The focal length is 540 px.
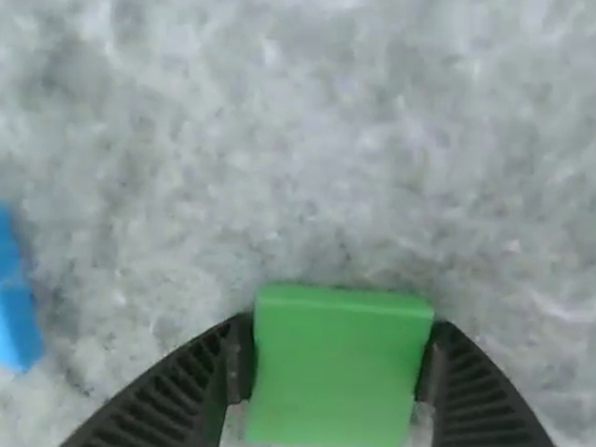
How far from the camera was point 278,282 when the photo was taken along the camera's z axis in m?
0.111

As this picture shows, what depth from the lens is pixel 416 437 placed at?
125 millimetres

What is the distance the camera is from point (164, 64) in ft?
0.312

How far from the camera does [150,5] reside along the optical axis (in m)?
0.092

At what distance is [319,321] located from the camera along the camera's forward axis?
10.7cm

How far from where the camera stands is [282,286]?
11.0 centimetres

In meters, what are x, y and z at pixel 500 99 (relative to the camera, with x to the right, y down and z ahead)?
(0.036, -0.022, 0.099)

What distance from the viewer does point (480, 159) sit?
102 mm

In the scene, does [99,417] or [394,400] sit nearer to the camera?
[99,417]

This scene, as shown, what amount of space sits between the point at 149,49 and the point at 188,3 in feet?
0.033

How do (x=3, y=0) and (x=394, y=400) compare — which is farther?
(x=394, y=400)

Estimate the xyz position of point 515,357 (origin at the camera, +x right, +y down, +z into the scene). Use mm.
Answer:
(47, 29, 118)

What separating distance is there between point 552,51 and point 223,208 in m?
0.065

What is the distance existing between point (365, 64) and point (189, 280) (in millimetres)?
53

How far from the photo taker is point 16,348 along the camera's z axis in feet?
0.344

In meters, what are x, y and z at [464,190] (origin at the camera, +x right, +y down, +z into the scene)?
(0.032, -0.006, 0.104)

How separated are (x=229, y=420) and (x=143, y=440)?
38mm

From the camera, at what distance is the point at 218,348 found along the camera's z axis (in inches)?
4.22

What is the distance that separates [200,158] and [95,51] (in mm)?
25
